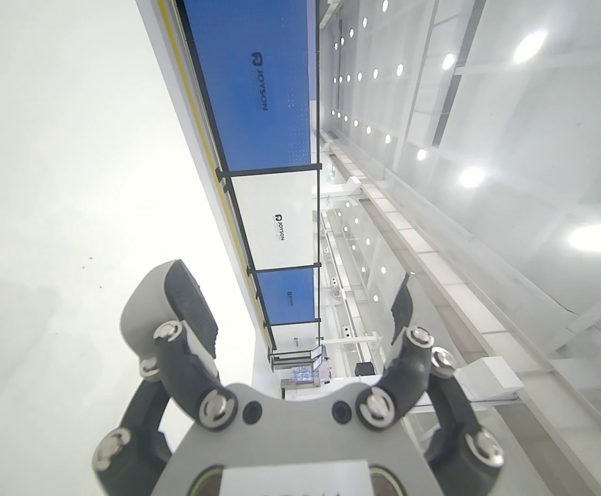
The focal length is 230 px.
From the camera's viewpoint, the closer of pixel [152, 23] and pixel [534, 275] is pixel [152, 23].
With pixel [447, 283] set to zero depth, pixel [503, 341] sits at -0.87 metres.
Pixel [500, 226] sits 3.59 metres from the camera.
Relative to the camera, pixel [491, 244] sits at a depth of 3.81 metres.
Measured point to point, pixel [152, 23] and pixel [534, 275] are 5.18 metres apart.
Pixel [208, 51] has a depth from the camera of 1.65 metres.
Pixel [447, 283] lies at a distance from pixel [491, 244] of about 1.01 metres.
